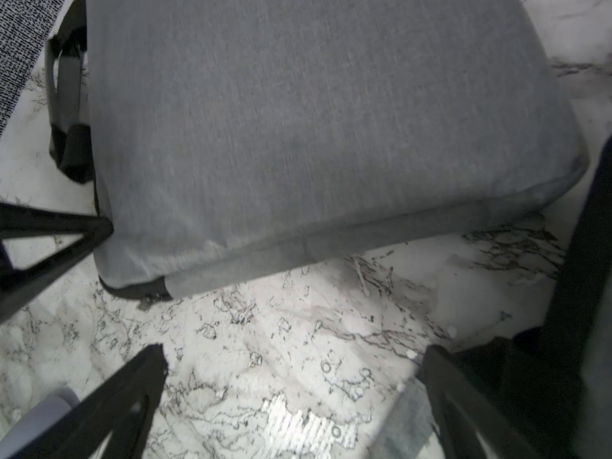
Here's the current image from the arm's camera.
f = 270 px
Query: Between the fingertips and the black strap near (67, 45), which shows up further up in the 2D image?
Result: the black strap near (67, 45)
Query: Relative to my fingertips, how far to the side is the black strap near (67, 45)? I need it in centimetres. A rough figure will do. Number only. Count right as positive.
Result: -24
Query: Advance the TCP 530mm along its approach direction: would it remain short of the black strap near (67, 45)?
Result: no
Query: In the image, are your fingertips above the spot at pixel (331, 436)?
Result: yes
